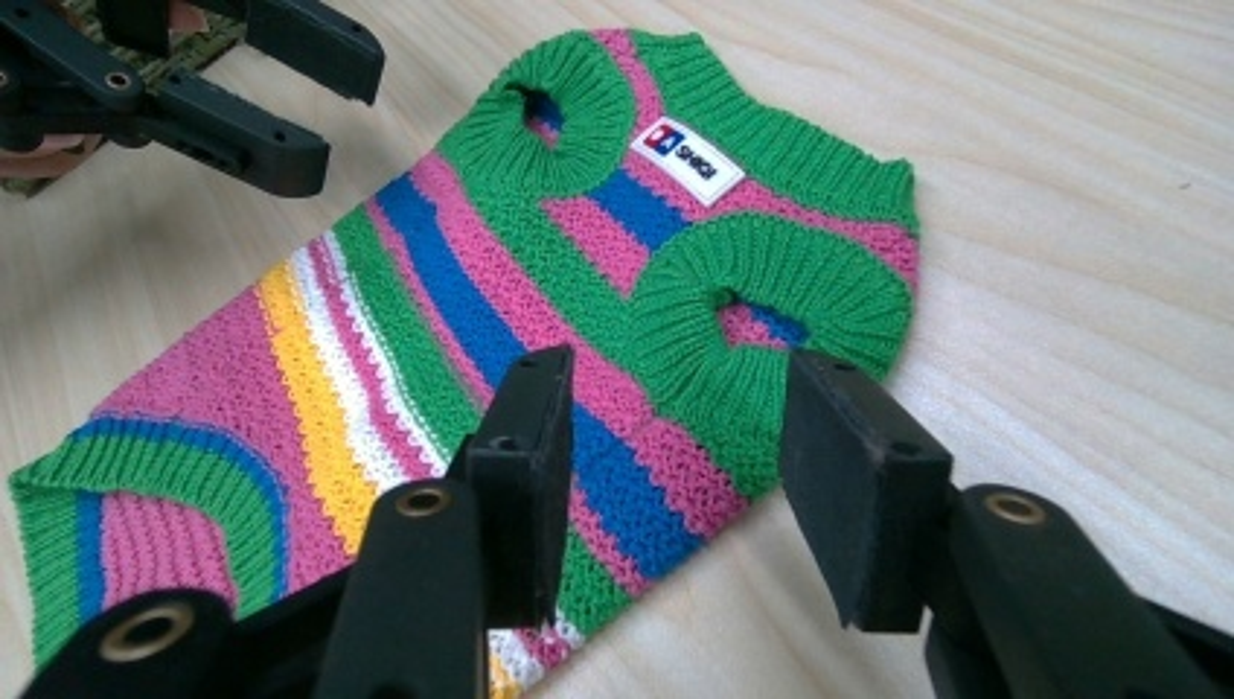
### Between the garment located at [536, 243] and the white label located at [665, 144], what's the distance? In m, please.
0.047 metres

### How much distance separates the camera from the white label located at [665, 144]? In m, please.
0.183 metres

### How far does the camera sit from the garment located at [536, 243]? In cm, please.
18.2 centimetres

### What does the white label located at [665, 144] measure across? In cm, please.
1.4 centimetres

